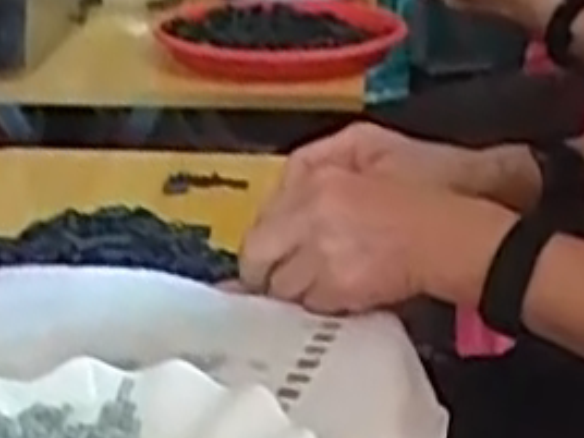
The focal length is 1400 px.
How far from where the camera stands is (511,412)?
83.6 centimetres

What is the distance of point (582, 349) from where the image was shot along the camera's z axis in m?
0.732

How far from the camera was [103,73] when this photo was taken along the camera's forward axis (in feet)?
4.298

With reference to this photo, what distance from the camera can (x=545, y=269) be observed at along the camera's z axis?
723 millimetres

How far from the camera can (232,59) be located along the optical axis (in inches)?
49.44

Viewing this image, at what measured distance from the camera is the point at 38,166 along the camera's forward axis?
1062 millimetres

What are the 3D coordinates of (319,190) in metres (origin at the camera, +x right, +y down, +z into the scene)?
(0.015, -0.016, 0.774)

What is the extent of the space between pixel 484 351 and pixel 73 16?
2.532 feet

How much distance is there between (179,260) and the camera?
84.0cm

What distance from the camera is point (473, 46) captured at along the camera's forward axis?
1.916 m

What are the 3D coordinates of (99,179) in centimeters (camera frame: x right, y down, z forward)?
(-14.6, -3.0, 106.1)

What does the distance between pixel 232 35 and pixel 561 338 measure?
0.622 metres

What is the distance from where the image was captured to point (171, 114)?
1278mm

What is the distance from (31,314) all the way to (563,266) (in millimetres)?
287

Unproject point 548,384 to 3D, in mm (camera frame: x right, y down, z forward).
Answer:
(154, 100, 839)

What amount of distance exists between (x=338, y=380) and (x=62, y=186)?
0.440 m

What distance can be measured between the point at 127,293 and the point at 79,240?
100 mm
